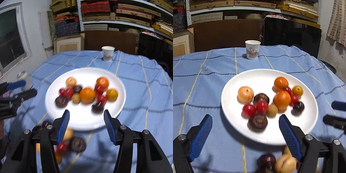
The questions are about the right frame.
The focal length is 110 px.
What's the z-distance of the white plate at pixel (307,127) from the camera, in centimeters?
21
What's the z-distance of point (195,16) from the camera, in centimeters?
91
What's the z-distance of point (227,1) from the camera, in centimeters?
90
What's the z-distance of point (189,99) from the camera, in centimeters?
26
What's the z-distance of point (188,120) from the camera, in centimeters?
21
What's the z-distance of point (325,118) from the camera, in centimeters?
14
